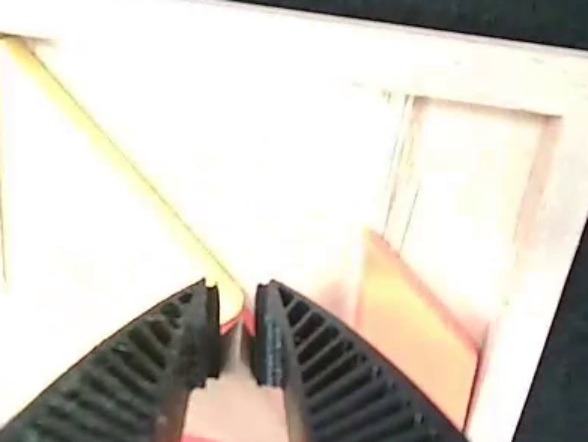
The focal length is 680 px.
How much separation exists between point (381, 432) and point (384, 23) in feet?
0.23

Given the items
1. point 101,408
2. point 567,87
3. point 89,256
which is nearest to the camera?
point 101,408

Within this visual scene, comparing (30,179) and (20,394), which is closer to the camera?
(30,179)

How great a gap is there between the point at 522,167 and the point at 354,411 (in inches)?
2.35

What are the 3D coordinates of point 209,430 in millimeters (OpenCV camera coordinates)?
(-19, 48, 156)

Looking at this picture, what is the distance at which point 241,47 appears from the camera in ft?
0.39

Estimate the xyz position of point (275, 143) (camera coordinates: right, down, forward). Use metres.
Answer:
(-0.003, -0.015, 0.130)

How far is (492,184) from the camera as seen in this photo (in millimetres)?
131

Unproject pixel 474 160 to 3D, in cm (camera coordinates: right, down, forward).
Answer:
(3.4, -1.1, 12.9)

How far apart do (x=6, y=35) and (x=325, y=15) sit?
5.7 centimetres

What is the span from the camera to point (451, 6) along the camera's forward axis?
0.391 feet

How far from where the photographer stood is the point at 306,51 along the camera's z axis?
4.62 inches

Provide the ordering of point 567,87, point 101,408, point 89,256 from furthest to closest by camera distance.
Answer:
point 89,256 → point 567,87 → point 101,408

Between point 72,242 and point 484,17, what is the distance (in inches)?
3.53

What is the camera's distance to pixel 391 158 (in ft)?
0.43

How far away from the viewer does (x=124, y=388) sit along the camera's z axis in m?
0.10

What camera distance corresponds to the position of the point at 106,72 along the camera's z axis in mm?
125

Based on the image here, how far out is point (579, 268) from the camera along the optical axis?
14.0 centimetres

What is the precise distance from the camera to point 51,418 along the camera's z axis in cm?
9.1

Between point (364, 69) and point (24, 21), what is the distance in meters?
0.06

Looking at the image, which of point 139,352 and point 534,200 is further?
point 534,200

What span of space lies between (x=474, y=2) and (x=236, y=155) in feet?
0.17
